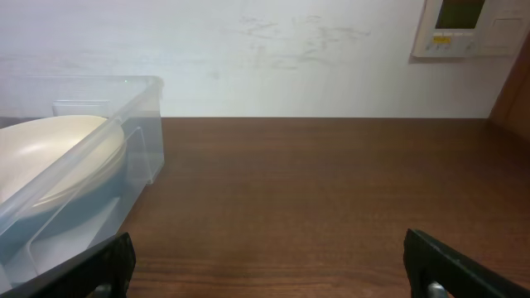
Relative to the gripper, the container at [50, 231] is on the left.
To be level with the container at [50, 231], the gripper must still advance 0.101 m.
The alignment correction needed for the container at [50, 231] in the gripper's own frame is 0.178 m to the left and 0.085 m down.
